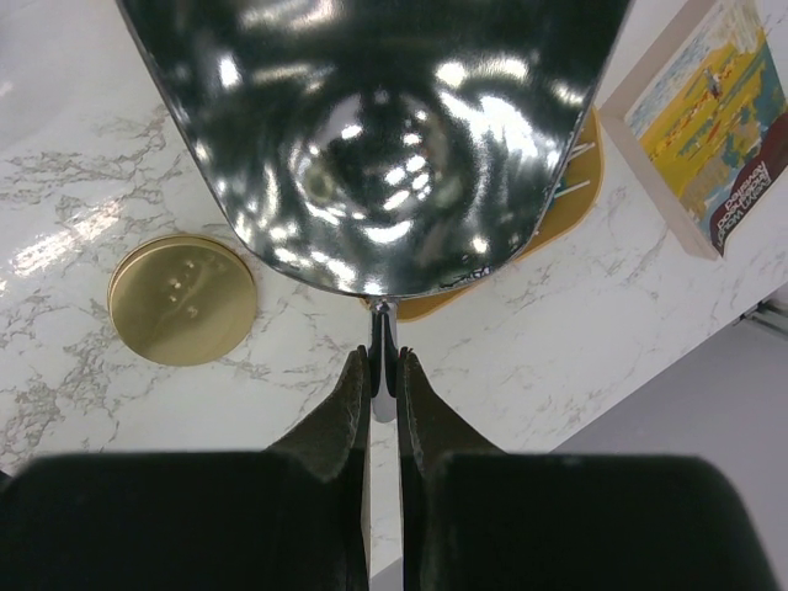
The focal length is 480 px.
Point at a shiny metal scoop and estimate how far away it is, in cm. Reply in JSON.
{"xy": [378, 144], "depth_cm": 9.1}
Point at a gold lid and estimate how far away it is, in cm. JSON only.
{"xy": [181, 292], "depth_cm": 28.3}
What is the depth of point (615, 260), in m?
0.430
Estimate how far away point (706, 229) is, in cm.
41.8
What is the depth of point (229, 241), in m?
0.293
